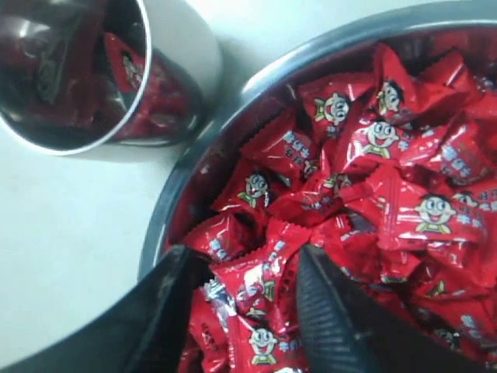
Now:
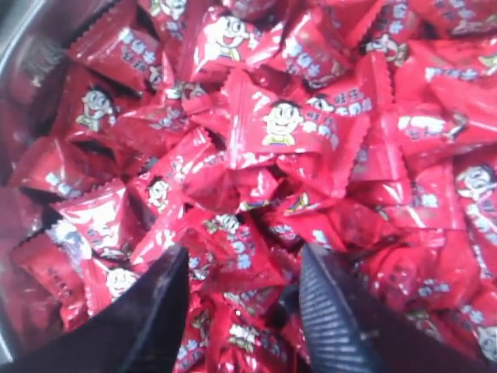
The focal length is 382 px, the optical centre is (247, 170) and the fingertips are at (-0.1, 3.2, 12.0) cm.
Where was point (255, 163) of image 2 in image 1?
[406, 247]
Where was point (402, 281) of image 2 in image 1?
out of view
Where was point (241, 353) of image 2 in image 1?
out of view
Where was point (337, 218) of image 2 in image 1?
[490, 306]
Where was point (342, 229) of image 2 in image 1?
[494, 317]
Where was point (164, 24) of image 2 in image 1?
[324, 128]
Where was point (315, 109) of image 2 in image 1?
[462, 204]
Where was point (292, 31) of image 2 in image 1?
[449, 140]
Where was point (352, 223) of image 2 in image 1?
out of view
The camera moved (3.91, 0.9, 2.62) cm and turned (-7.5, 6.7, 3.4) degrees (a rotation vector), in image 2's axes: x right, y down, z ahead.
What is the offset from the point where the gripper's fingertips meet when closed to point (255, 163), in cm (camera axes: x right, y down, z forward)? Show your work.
Same point in image 1: (406, 247)
Lens distortion: small
With the camera's turn undone = (406, 247) rotated by (7.5, -6.7, -3.4) degrees = (356, 186)
Disparity in x = 356 - 255 = 101 px
Pixels from centre = 356 - 247 = 109 px
Depth = (focal length · move right - pixels from centre · move ahead) / disparity = (382 · 3.91 - 109 · 2.62) / 101 = (1493.62 - 285.58) / 101 = 1208.04 / 101 = 12.0 cm
Right of the camera = (x - centre x) · depth / focal length = (255 - 247) · 12.0 / 382 = 0.3 cm
Down from the camera = (y - centre y) · depth / focal length = (163 - 170) · 12.0 / 382 = -0.2 cm
From the fingertips = (right, down, depth) - fingertips = (0.3, -0.2, 12.0) - (-0.1, 3.2, 12.0) = (0.4, -3.4, 0.0) cm
Would closing now pinch that exact spot? no
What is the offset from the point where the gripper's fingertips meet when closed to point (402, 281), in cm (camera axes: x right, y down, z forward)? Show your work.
Same point in image 1: out of view, so can't triangulate
Estimated depth ≈ 11.8 cm
Right of the camera = (x - centre x) · depth / focal length = (402 - 247) · 11.8 / 382 = 4.8 cm
Down from the camera = (y - centre y) · depth / focal length = (281 - 170) · 11.8 / 382 = 3.4 cm
From the fingertips = (right, down, depth) - fingertips = (4.8, 3.4, 11.8) - (-0.1, 3.2, 12.0) = (4.9, 0.2, -0.2) cm
Would closing now pinch that exact spot? maybe
